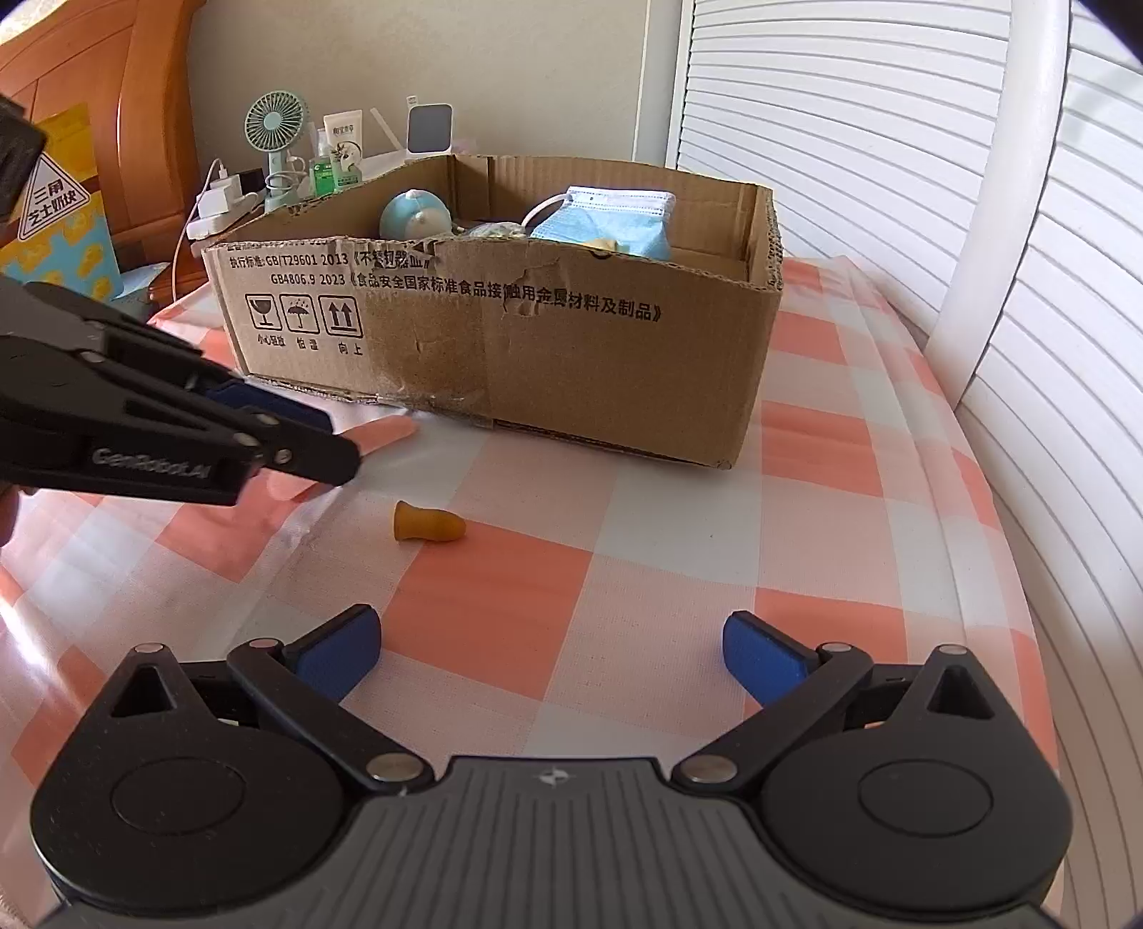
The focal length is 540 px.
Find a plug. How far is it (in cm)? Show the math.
Location: (429, 522)
Opposite edges: (391, 521), (465, 524)
Size in pixels = sqrt((465 - 391)**2 + (524 - 521)**2) = 74 px
Real size ~ 2.6 cm
Depth = focal length * real size / size in pixels = 540 * 2.6 / 74 = 19.0 cm
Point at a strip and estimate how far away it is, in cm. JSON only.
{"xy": [386, 433], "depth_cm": 21.7}
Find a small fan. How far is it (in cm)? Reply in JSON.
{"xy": [276, 136], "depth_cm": 59.9}
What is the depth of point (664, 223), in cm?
25.2
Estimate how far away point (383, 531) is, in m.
0.181
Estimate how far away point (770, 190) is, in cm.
30.3
